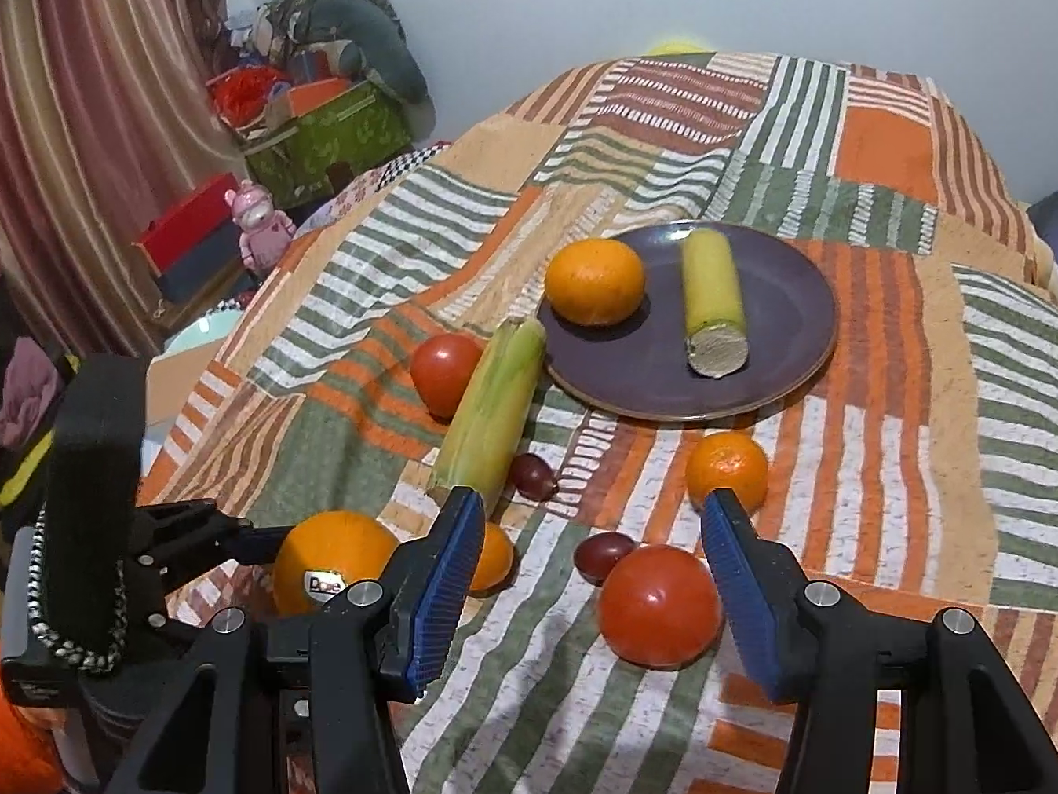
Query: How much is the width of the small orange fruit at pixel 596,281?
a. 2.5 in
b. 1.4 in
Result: a. 2.5 in
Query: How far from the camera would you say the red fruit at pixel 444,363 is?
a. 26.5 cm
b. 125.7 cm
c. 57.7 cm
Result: a. 26.5 cm
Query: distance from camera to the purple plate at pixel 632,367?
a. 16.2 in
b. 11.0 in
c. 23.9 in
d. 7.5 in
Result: b. 11.0 in
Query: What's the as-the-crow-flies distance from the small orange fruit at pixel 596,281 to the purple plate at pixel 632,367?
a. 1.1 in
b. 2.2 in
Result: b. 2.2 in
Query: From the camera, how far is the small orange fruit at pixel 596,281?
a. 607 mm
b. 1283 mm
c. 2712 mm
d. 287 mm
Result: d. 287 mm
